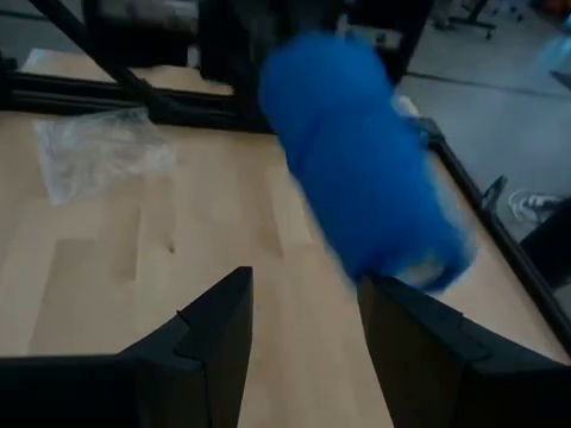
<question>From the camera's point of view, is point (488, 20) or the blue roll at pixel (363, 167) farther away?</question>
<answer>Point (488, 20)</answer>
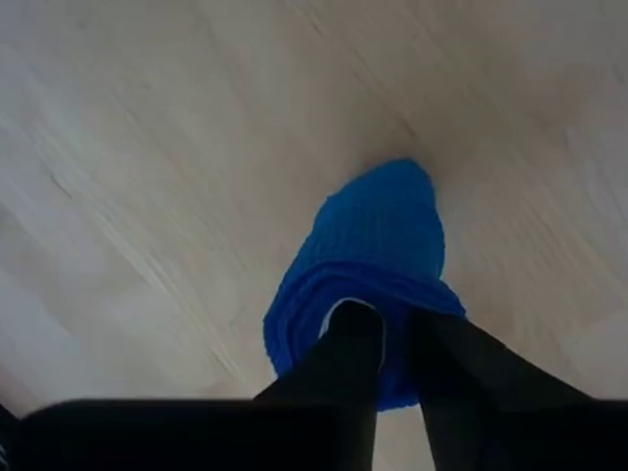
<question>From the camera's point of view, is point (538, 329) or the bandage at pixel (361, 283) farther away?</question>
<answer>Point (538, 329)</answer>
